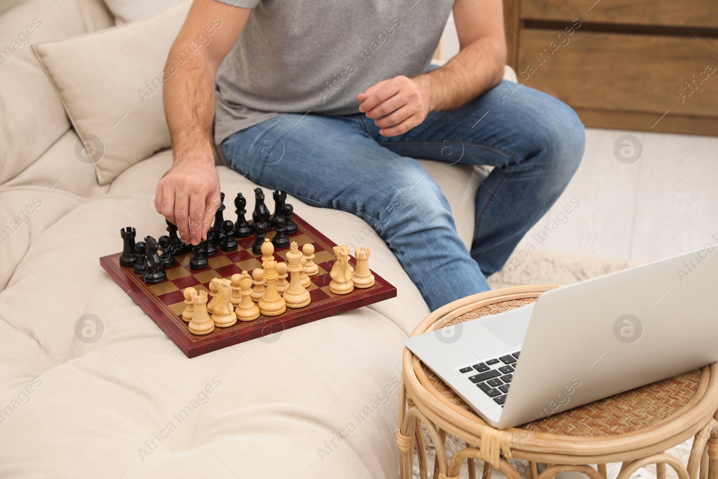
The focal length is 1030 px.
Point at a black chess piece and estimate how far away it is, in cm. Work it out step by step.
Position in the image: (217, 223)
Edge pixels: (214, 243), (223, 193)
Apparent span = sqrt((223 - 214)^2 + (243 - 193)^2) = 51 px
Physical span: about 7.1 cm
Distance from the camera = focal length * physical span / apparent span = 1030 * 7.1 / 51 = 143.4 cm
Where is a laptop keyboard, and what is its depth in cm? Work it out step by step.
Position in the image: (493, 375)
Edge pixels: (475, 384), (518, 358)
Apparent span = sqrt((518 - 475)^2 + (384 - 358)^2) = 50 px
Physical span: about 5.4 cm
Distance from the camera = focal length * physical span / apparent span = 1030 * 5.4 / 50 = 111.2 cm
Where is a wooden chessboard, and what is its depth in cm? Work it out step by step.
Position in the image: (227, 266)
Edge pixels: (134, 299), (393, 286)
Apparent span = sqrt((393 - 134)^2 + (299 - 286)^2) = 259 px
Physical span: about 33.3 cm
Distance from the camera = focal length * physical span / apparent span = 1030 * 33.3 / 259 = 132.4 cm
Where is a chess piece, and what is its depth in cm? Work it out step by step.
Position in the image: (295, 281)
Edge pixels: (293, 241), (297, 306)
Apparent span = sqrt((297 - 293)^2 + (306 - 241)^2) = 65 px
Physical span: about 8.3 cm
Distance from the camera = focal length * physical span / apparent span = 1030 * 8.3 / 65 = 131.5 cm
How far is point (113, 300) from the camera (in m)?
1.34
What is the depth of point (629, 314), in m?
1.05
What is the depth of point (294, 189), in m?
1.65
